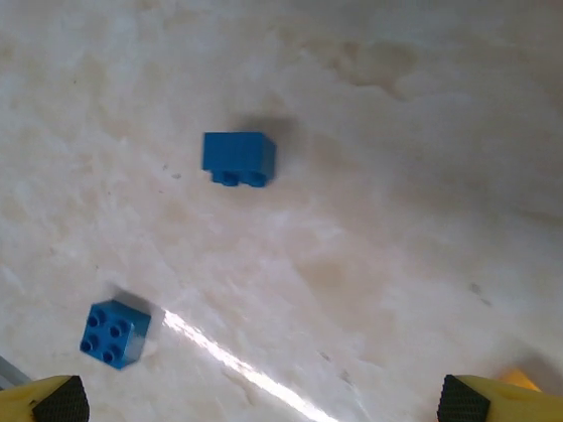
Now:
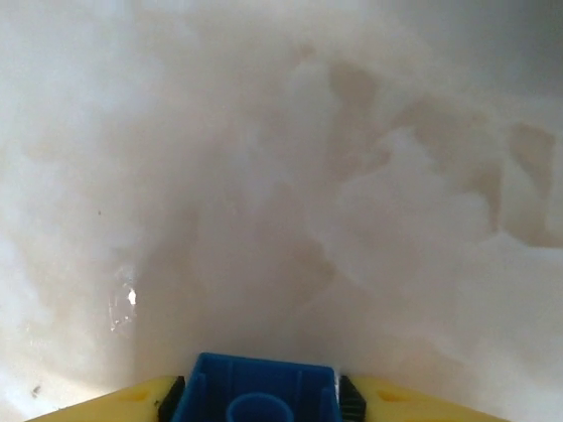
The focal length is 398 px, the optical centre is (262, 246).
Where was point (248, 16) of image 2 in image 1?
[253, 19]
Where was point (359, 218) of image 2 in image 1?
[290, 81]
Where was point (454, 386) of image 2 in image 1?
[333, 149]
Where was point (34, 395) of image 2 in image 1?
[164, 168]
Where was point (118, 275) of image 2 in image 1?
[204, 111]
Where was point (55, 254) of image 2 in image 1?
[183, 105]
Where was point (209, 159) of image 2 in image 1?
[239, 65]
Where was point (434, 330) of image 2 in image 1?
[322, 124]
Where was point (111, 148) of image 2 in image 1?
[207, 65]
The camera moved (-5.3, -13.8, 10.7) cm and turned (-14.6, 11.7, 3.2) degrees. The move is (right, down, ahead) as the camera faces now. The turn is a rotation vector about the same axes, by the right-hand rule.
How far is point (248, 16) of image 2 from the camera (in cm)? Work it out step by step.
Same point in image 1: (253, 19)
Lens distortion: small
With the camera's turn undone = (253, 19) rotated by (14.6, -11.7, -3.2) degrees = (139, -150)
Parallax in y = -150 − 16 = -166 px
Pixels from centre = -150 − 246 = -396 px
Depth = (focal length × move down − pixels from centre × move ahead) ÷ parallax = (398 × (-13.8) − (-396) × 10.7) ÷ (-166) = (-5492.4 − (-4237.2)) ÷ (-166) = -1255.2 ÷ (-166) = 7.6 cm
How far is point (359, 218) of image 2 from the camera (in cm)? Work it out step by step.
Same point in image 1: (290, 81)
Lens distortion: small
With the camera's turn undone = (290, 81) rotated by (14.6, -11.7, -3.2) degrees = (192, -57)
Parallax in y = -57 − 218 = -275 px
Pixels from centre = -57 − 246 = -303 px
Depth = (focal length × move down − pixels from centre × move ahead) ÷ parallax = (398 × (-13.8) − (-303) × 10.7) ÷ (-275) = (-5492.4 − (-3242.1)) ÷ (-275) = -2250.3 ÷ (-275) = 8.2 cm
